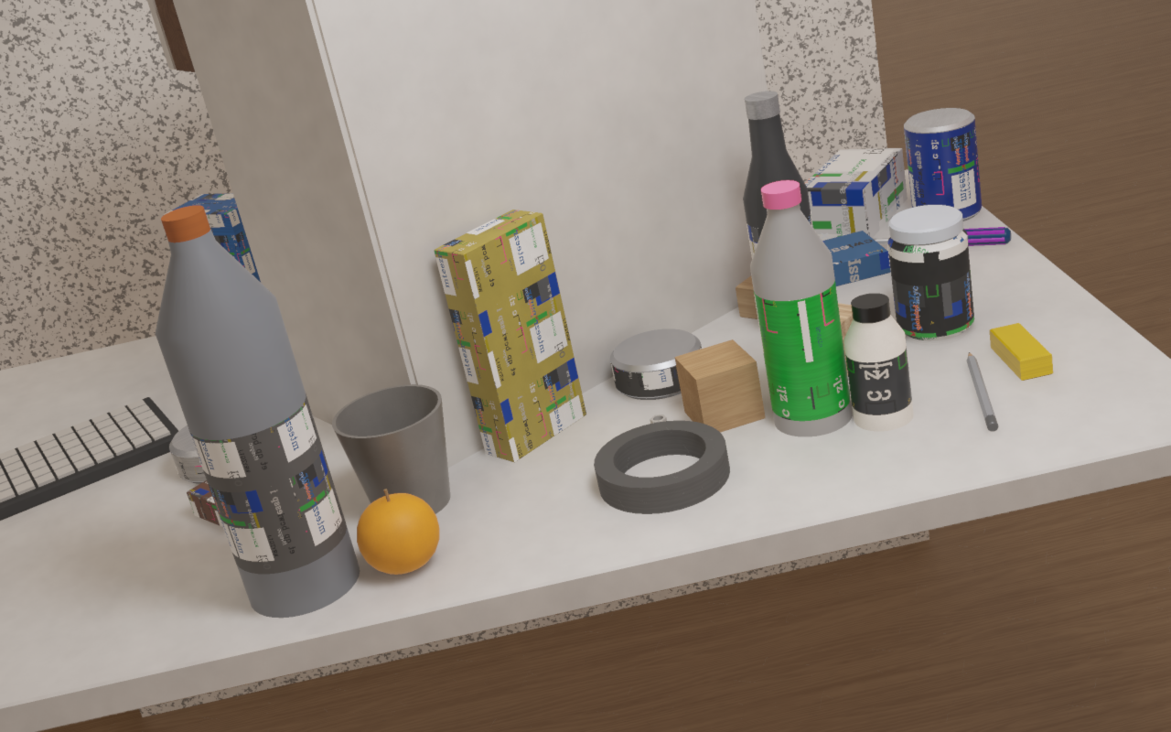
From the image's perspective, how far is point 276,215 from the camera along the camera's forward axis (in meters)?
1.259

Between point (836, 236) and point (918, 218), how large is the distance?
0.914 ft

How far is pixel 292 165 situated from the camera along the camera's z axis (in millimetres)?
1193

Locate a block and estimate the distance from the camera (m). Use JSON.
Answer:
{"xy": [1021, 351], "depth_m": 1.177}

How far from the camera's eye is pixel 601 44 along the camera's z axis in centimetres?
124.5

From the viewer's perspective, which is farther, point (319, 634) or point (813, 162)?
point (813, 162)

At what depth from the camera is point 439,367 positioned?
47.43 inches

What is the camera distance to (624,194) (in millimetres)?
1299

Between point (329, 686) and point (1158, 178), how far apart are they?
92.28 inches

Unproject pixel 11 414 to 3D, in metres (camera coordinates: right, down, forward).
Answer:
(-0.633, 0.054, 1.550)

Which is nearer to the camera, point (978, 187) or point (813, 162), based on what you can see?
point (978, 187)

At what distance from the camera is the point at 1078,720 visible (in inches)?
69.94

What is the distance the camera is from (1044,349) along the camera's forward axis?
3.846 ft

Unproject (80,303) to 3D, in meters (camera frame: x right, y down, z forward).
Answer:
(-0.684, -0.085, 1.904)

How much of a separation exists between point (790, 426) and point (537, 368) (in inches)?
8.83

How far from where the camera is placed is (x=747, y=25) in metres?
1.356

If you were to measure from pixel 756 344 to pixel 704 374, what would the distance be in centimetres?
17.8

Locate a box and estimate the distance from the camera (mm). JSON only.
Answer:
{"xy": [856, 191], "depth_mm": 1495}
